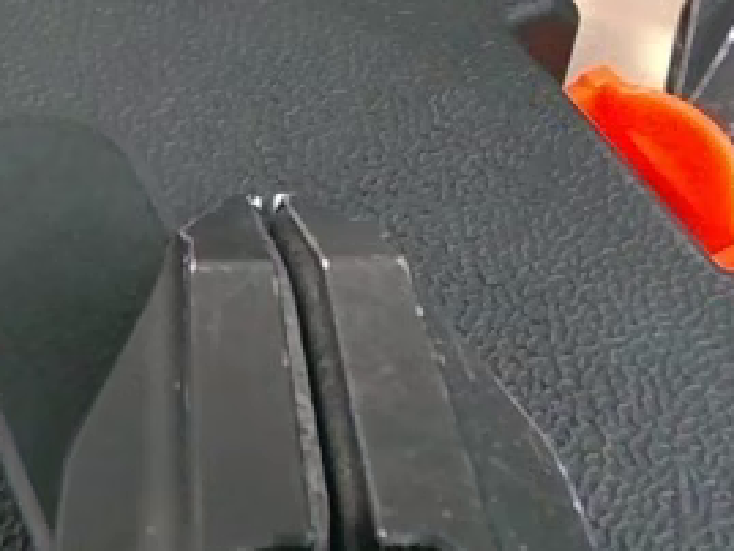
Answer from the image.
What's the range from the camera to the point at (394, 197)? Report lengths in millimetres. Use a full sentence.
From where the picture was taken, the point at (394, 197) is about 125 millimetres away.
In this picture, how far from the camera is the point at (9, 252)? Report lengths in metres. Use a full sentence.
The camera is separated from the point at (9, 252) by 0.113 metres.
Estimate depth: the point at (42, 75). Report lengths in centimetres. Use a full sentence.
Measured from the camera, the point at (42, 75) is 12.9 centimetres away.
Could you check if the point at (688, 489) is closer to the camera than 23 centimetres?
Yes
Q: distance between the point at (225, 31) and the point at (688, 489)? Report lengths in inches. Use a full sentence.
As the crow flies, the point at (225, 31) to the point at (688, 489) is 3.0 inches.
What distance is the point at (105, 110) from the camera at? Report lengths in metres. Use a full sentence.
The point at (105, 110) appears at a camera distance of 0.126 metres.
